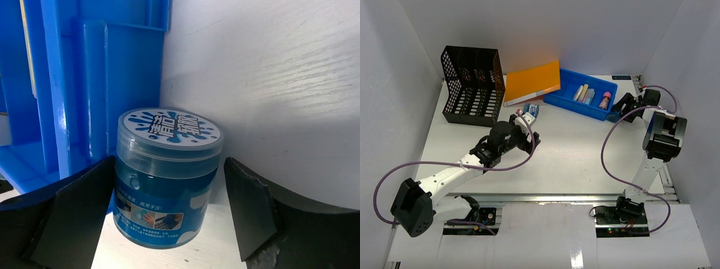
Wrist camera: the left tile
the blue tray @ <85, 84>/the blue jar @ <165, 179> closer to jaws: The blue jar
